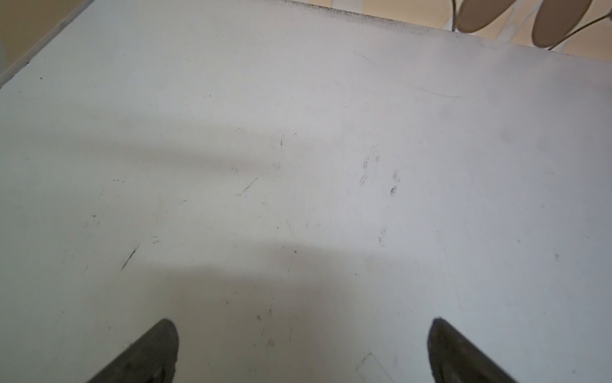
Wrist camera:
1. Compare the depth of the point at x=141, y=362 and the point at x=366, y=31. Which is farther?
point at x=366, y=31
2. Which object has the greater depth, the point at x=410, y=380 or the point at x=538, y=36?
point at x=538, y=36
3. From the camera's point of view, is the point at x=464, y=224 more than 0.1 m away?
Yes.
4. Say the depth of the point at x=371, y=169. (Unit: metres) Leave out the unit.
0.205
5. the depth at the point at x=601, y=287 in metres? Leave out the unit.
0.178
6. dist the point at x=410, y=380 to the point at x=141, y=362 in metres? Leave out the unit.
0.128
